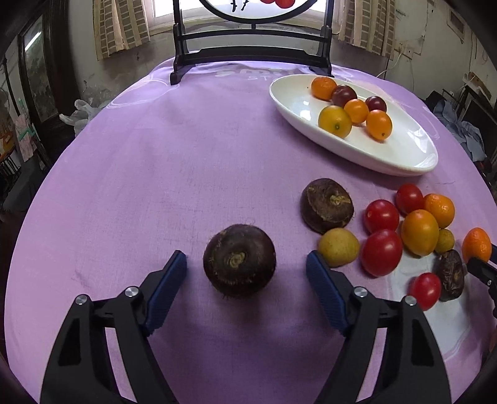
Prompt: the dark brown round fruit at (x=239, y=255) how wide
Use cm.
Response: Approximately 4 centimetres.

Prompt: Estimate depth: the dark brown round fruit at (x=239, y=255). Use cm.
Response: Approximately 10 centimetres.

